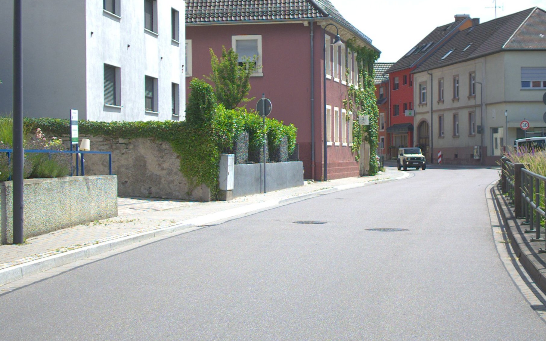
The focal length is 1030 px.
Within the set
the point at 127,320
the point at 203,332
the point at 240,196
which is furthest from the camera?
the point at 240,196

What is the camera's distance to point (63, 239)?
15.3 metres

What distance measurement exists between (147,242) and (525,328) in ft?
27.2

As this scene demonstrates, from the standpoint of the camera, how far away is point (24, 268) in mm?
11744

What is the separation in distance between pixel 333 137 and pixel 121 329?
3861cm

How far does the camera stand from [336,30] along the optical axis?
159 feet

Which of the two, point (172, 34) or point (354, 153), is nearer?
point (172, 34)

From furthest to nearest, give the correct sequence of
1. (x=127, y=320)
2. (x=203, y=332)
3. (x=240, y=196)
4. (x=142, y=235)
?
(x=240, y=196), (x=142, y=235), (x=127, y=320), (x=203, y=332)

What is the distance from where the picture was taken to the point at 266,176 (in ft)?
109

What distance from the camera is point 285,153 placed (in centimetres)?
3820

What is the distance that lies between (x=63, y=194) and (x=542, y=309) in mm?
9115

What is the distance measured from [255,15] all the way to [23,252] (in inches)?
1347

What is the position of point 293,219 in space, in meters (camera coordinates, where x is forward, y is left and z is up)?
(21.18, -0.41, -1.01)

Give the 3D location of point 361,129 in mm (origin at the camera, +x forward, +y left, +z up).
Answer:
(54898, -4740, 2183)

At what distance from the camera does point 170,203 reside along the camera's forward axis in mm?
25508

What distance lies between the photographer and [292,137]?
38.0 m

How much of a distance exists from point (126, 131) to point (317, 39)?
20.6m

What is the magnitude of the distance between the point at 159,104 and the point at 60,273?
25754mm

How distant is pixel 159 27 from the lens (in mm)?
37535

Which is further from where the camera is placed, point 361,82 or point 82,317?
point 361,82

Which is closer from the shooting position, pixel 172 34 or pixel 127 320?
pixel 127 320

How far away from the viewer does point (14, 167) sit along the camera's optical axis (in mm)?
14707

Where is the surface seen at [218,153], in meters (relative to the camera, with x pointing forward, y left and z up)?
(27.83, 1.46, 0.46)
